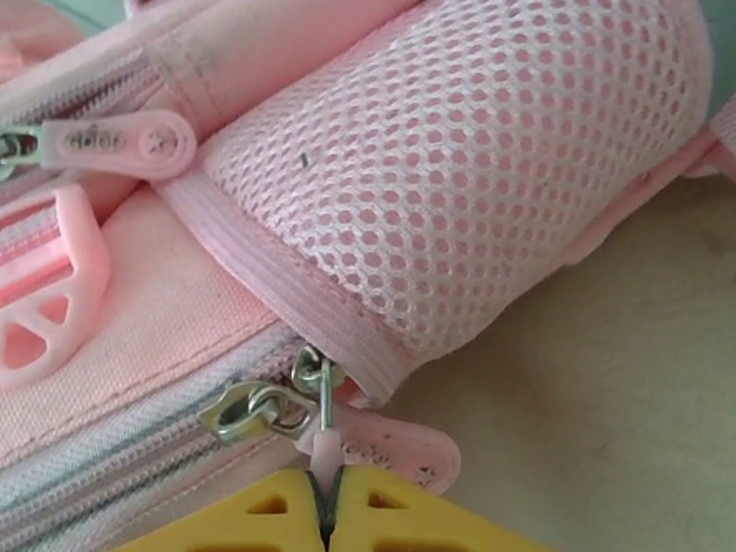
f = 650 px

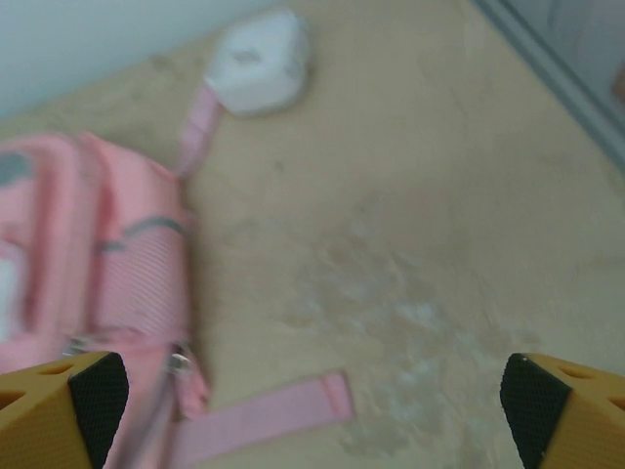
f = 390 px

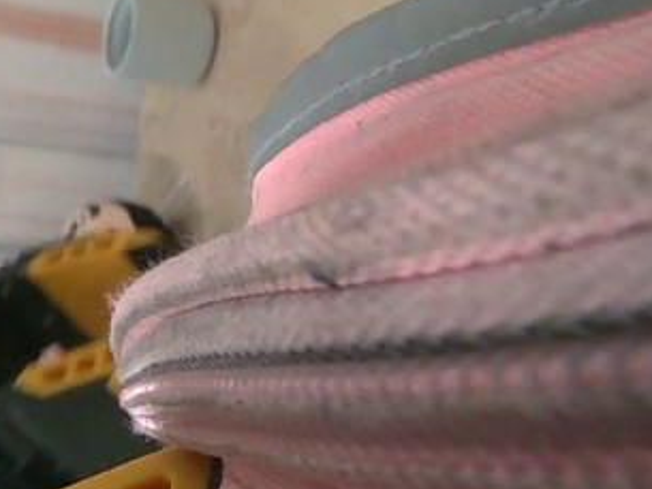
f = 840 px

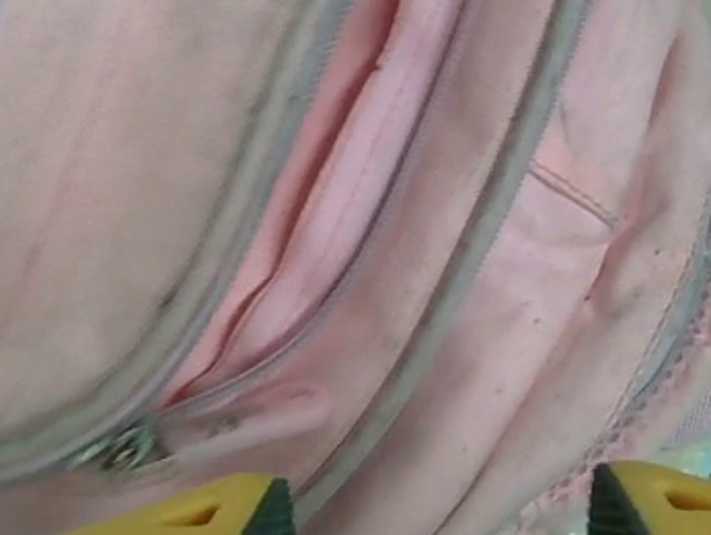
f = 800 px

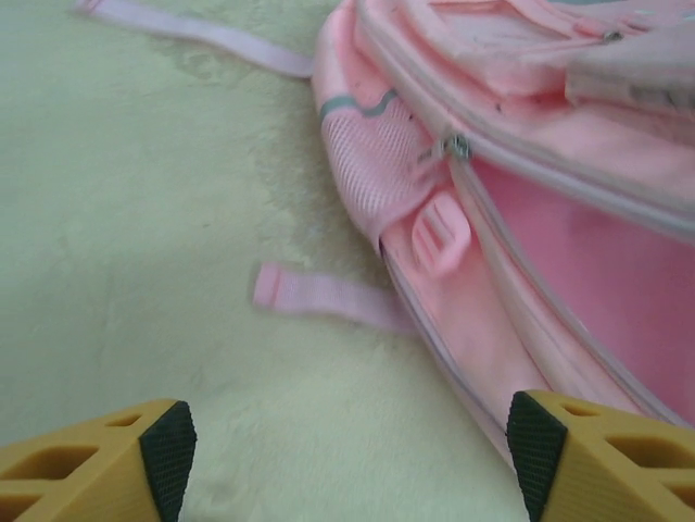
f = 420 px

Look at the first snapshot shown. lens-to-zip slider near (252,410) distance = 0.106 m
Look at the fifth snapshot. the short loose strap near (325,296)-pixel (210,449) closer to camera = pixel (210,449)
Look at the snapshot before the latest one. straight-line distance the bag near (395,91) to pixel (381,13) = 0.019 m
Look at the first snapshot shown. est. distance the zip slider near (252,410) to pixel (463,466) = 0.149 m
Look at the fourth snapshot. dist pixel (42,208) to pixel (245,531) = 0.080 m
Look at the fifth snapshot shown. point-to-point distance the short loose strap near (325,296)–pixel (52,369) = 0.149 m
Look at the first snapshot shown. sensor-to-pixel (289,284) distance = 0.111 m
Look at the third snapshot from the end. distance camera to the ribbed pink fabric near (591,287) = 0.051 m
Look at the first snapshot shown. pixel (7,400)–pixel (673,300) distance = 0.176 m
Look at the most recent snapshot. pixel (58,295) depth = 0.230 m
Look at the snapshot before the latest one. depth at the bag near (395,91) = 0.158 m
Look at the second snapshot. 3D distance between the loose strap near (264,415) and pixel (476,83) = 0.299 m
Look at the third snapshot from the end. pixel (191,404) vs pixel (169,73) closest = pixel (191,404)
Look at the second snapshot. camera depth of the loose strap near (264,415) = 0.234 m
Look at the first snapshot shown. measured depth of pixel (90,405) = 0.109 m
